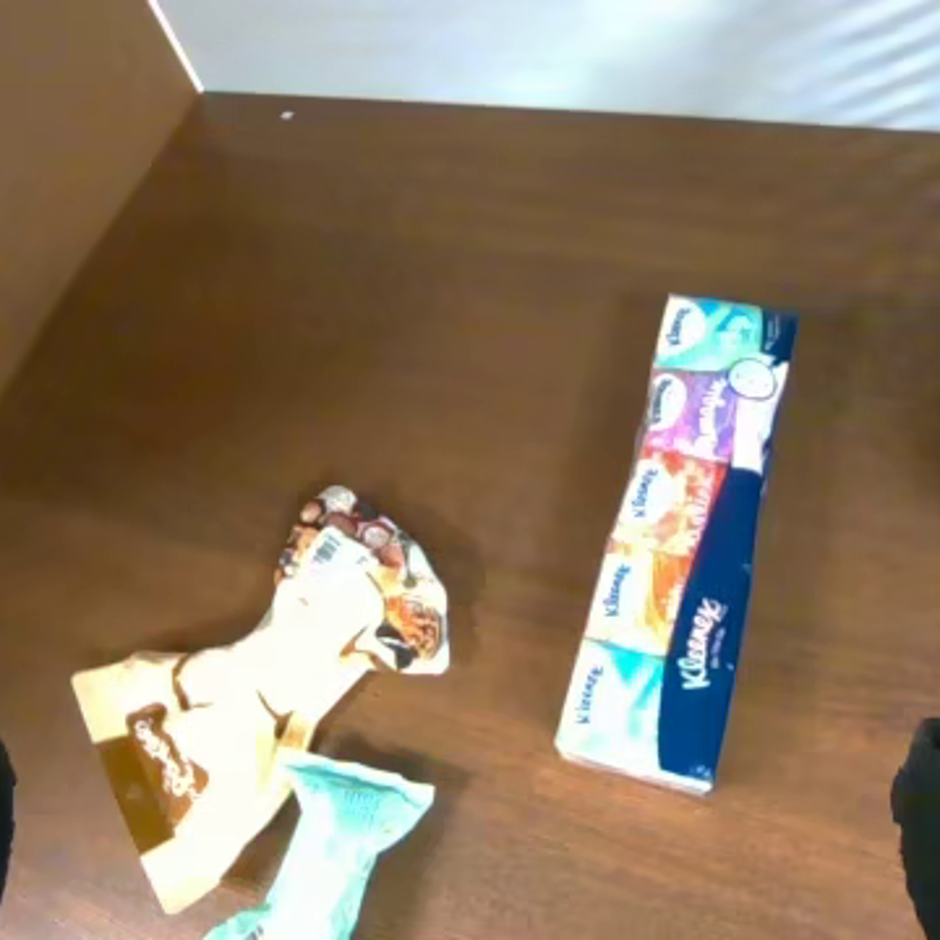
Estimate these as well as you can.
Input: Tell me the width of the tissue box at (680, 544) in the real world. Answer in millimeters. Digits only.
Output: 71
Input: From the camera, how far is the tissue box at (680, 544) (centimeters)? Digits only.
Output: 42.8
